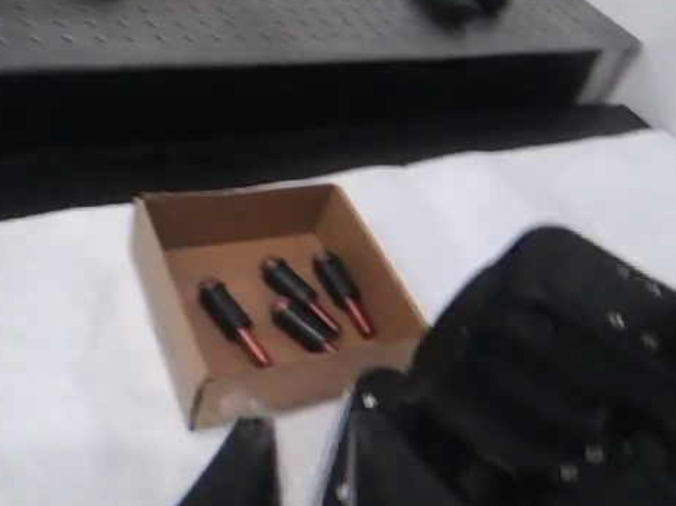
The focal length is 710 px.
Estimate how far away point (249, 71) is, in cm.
66.0
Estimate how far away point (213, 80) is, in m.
0.647
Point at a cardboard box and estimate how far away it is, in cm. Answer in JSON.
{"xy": [193, 237], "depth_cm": 54.5}
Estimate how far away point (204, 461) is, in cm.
41.3
